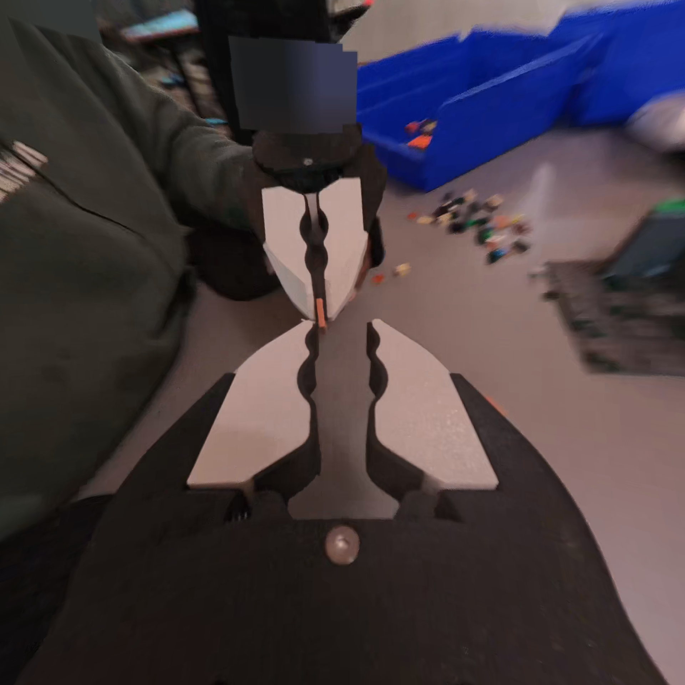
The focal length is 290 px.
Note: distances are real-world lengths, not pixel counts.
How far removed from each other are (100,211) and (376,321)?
24.1cm

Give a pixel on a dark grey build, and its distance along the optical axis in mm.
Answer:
[622,307], 246 mm

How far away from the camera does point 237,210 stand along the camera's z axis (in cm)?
32.0

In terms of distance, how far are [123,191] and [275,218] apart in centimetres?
17.0

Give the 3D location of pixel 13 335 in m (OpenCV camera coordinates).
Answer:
(-0.181, -0.004, 0.158)

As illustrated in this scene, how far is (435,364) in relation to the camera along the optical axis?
0.324 feet

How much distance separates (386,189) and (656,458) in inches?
15.59

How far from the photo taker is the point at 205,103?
3011mm

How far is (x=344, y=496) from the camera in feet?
0.628

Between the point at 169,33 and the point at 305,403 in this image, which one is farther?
the point at 169,33

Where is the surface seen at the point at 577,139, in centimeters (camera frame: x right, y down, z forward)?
(35.1, -30.3, 43.0)

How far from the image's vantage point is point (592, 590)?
47 millimetres

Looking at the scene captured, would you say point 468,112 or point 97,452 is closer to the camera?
point 97,452

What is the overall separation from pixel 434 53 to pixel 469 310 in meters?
0.481

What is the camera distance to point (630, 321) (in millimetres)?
237

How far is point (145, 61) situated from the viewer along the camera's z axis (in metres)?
2.877

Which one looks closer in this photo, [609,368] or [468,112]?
[609,368]

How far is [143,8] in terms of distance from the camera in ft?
9.518
